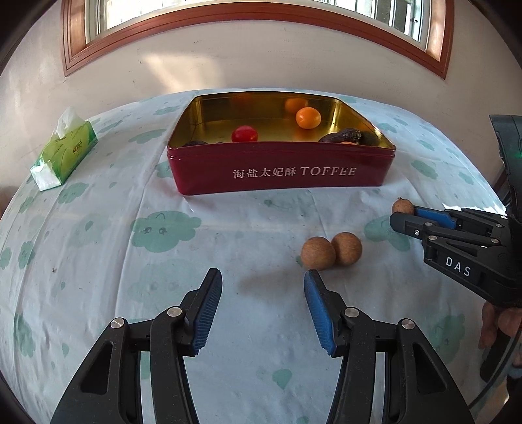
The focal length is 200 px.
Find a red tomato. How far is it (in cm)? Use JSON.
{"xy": [244, 133], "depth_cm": 21.9}
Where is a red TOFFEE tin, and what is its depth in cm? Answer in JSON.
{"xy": [280, 169], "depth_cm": 17.4}
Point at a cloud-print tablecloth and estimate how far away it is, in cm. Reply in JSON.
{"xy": [130, 261], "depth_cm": 13.5}
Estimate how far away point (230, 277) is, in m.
0.133
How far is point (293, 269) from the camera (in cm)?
13.9
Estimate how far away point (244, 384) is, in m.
0.088
